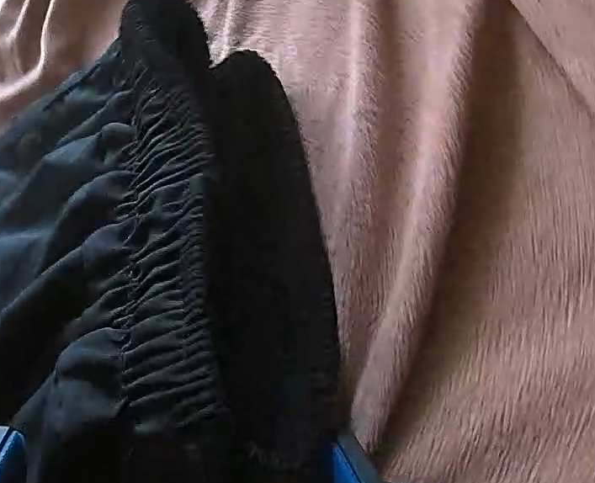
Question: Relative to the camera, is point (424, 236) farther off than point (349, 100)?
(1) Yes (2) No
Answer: 2

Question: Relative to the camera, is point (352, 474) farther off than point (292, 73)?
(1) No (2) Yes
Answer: 1

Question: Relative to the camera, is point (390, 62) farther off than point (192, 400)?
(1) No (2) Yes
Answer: 2

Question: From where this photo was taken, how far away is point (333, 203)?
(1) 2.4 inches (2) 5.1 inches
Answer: 2

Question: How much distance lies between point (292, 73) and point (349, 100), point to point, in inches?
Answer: 1.1 inches

